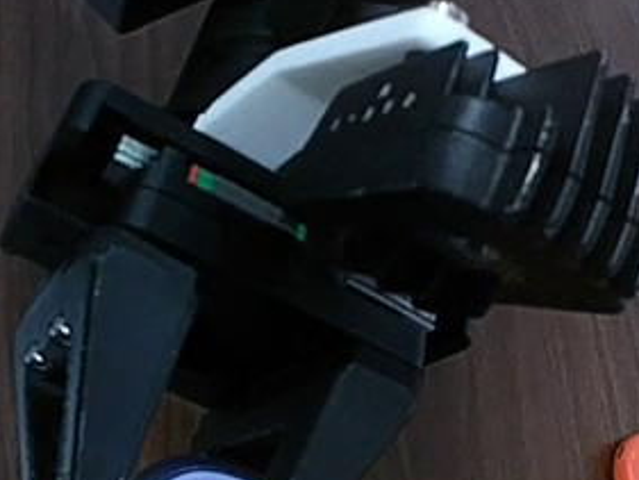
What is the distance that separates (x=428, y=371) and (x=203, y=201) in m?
0.290

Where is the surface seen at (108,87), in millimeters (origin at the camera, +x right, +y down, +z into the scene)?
(-40, -29, 142)

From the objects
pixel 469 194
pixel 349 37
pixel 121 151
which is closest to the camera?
pixel 469 194

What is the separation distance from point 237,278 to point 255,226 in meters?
0.012

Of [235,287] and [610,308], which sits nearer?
[610,308]

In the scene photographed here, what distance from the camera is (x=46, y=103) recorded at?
388 mm

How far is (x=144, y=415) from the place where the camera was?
0.128 m

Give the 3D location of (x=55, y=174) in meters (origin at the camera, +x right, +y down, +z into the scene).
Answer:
(-0.053, -0.013, 0.149)

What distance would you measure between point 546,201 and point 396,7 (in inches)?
4.67

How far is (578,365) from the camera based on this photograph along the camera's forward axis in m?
0.457

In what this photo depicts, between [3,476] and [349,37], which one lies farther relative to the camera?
[3,476]

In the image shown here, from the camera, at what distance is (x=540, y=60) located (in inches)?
22.69

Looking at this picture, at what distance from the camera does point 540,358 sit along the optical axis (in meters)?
0.447

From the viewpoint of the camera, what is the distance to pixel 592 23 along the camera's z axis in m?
0.636

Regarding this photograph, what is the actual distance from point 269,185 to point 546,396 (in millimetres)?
336

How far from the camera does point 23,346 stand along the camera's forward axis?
167mm

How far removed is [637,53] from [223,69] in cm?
57.1

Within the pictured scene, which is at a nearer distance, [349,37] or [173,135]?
[349,37]

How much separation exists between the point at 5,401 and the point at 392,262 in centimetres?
25.9

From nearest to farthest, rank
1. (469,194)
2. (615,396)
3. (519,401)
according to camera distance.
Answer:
(469,194) → (519,401) → (615,396)

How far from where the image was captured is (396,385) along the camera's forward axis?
0.152 meters

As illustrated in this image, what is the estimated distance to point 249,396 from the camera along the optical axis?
0.552ft

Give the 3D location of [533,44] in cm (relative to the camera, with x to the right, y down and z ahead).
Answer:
(17.0, -15.3, 58.1)
